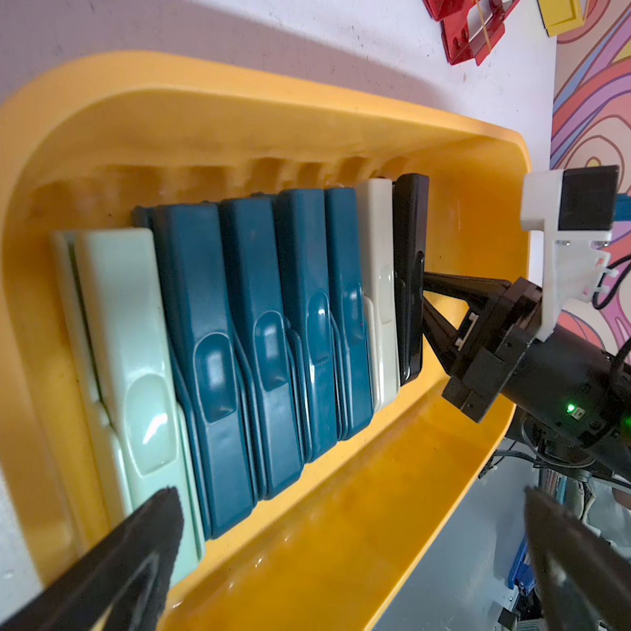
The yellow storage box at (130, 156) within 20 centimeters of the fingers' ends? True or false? True
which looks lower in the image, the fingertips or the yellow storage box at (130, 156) The fingertips
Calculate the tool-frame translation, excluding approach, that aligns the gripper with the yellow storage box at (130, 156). Left by 8.0 centimeters, up by 7.7 centimeters
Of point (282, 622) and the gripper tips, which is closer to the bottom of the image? Point (282, 622)
